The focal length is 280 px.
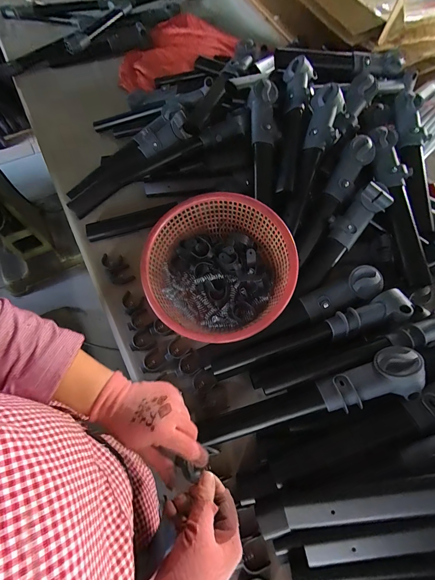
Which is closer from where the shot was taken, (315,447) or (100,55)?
(315,447)

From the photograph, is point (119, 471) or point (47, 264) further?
point (47, 264)

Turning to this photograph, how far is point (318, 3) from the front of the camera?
119.2 cm

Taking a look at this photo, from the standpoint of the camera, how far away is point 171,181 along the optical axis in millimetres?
751

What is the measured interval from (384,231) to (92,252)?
68.0cm

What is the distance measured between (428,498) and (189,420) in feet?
1.047

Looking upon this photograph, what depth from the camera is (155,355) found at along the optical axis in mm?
570

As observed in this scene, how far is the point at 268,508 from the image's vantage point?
16.65 inches

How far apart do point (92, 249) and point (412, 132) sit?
0.829 meters

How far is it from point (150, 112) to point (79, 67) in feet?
1.578

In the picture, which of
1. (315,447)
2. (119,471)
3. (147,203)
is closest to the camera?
(119,471)

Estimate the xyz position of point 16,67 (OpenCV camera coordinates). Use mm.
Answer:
(-749, -828, 1041)

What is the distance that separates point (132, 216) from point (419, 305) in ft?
2.221

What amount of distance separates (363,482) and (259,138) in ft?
2.318

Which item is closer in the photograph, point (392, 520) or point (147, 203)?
point (392, 520)

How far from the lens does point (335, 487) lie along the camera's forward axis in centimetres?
39.8

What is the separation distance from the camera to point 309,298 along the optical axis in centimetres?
55.6

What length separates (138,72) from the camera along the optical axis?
3.277 ft

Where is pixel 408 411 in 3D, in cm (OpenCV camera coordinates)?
(29.5, 18.7, 43.2)

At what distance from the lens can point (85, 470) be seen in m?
0.231

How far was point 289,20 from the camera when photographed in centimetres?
110.2

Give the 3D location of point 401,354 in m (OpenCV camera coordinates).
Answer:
(0.289, 0.101, 0.440)

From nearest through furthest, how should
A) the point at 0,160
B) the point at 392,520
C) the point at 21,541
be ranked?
the point at 21,541, the point at 392,520, the point at 0,160
